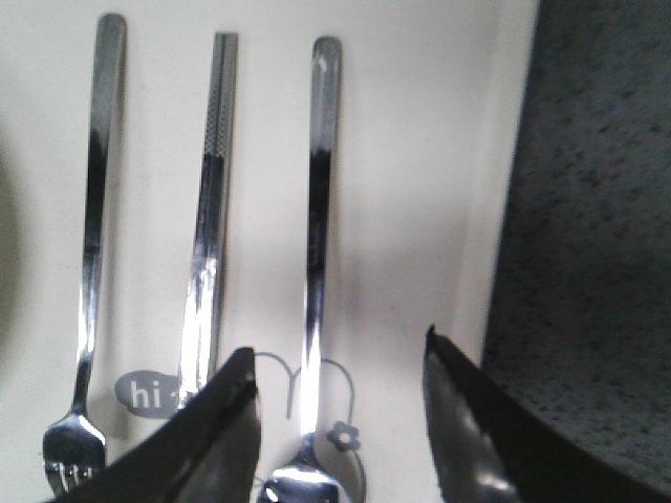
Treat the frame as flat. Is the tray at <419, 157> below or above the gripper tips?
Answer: above
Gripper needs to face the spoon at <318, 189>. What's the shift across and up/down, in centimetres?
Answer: 0.8 centimeters to the left, 2.4 centimeters up
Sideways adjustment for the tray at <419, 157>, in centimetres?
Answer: 2.6 centimeters to the right
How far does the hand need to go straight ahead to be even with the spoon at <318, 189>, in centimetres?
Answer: ~7.6 centimeters
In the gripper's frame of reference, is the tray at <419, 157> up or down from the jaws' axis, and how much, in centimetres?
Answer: 3.5 centimeters up
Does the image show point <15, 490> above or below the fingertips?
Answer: below
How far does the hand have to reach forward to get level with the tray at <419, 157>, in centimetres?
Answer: ~7.6 centimeters
